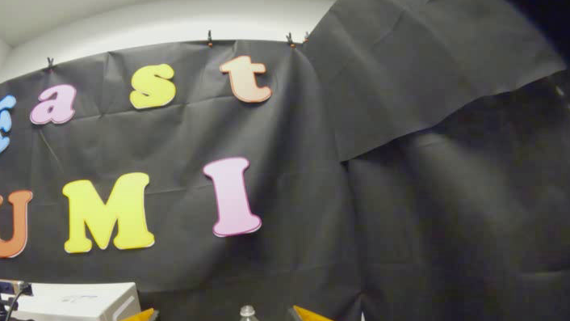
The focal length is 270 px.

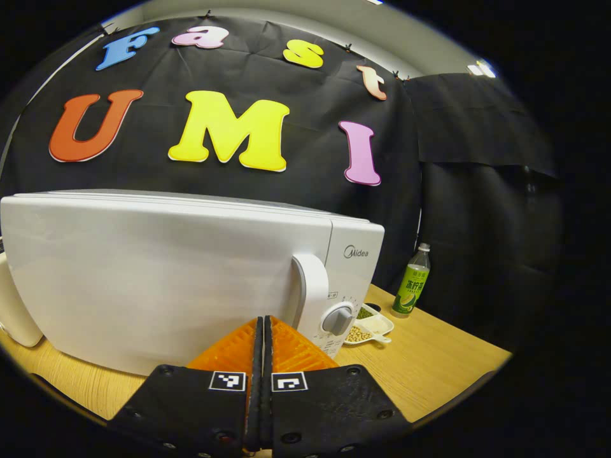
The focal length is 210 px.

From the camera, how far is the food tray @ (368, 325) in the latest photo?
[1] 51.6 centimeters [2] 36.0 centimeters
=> [2] 36.0 centimeters
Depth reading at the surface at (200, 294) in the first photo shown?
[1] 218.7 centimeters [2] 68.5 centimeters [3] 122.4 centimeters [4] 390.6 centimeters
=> [2] 68.5 centimeters
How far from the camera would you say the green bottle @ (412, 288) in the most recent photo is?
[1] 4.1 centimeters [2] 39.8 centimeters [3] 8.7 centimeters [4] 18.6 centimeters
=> [2] 39.8 centimeters
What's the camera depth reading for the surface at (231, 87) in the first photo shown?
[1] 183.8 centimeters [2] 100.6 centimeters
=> [2] 100.6 centimeters
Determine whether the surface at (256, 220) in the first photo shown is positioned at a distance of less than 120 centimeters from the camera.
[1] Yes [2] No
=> [1] Yes
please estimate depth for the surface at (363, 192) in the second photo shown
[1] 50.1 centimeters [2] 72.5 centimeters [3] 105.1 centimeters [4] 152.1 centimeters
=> [2] 72.5 centimeters
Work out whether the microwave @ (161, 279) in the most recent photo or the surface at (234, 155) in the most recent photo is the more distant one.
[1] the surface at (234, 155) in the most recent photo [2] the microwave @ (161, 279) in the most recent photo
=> [1] the surface at (234, 155) in the most recent photo
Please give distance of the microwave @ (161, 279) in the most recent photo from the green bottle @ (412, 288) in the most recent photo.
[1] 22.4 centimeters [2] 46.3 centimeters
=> [2] 46.3 centimeters
